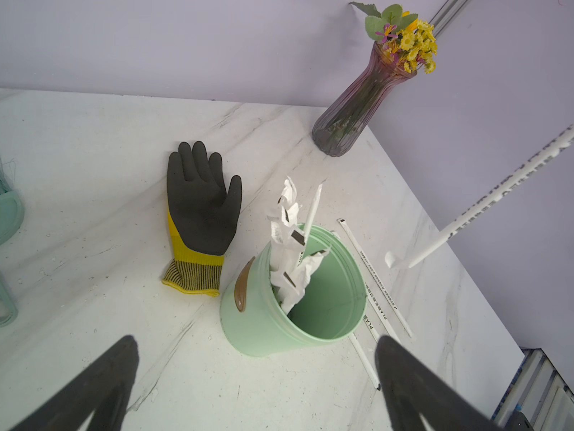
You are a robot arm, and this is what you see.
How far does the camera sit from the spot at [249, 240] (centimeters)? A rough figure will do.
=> 39 cm
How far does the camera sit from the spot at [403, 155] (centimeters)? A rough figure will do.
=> 77 cm
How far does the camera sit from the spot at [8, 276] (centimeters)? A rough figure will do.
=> 22 cm
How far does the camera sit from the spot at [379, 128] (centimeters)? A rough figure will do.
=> 80 cm
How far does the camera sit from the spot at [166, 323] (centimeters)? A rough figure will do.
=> 28 cm
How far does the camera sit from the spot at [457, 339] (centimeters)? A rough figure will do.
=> 52 cm
